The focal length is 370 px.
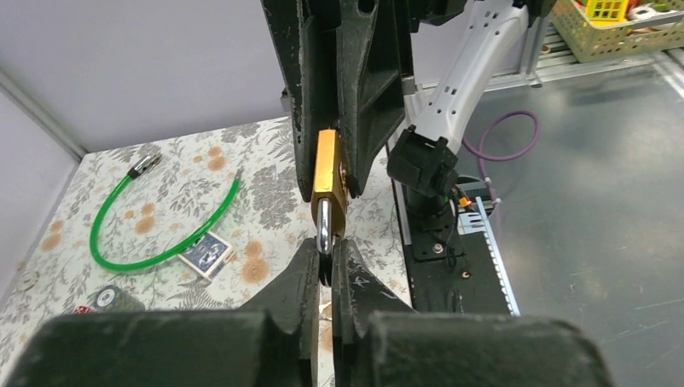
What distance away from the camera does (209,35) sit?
0.69m

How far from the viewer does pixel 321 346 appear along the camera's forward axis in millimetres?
84

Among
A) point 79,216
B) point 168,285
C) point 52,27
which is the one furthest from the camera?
point 79,216

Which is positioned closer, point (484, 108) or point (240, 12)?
point (240, 12)

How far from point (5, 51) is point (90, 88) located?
0.463ft

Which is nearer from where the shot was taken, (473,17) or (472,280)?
(473,17)

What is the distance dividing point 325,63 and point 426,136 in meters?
0.32

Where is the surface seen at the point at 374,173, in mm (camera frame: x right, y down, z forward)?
(59, -36, 661)

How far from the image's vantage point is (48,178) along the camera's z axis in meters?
0.80

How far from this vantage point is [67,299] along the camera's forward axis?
2.012 feet

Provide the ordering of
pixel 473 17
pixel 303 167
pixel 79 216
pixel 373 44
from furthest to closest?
pixel 79 216, pixel 473 17, pixel 373 44, pixel 303 167

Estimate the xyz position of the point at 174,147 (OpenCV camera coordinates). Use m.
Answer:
(-0.376, -0.102, 0.817)

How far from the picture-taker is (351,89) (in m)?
0.15

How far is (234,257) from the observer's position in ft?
1.98

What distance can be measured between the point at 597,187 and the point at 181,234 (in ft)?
2.27

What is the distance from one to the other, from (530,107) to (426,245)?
0.36 m

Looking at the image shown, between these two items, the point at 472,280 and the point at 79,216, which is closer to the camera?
the point at 472,280

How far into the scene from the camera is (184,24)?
0.67 meters

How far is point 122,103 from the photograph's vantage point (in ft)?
2.59

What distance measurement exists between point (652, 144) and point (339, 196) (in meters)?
0.68

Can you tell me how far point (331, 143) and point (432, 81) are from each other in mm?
710

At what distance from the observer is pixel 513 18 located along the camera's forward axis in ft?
1.46

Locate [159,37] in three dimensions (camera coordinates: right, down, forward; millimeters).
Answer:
(-342, -294, 685)
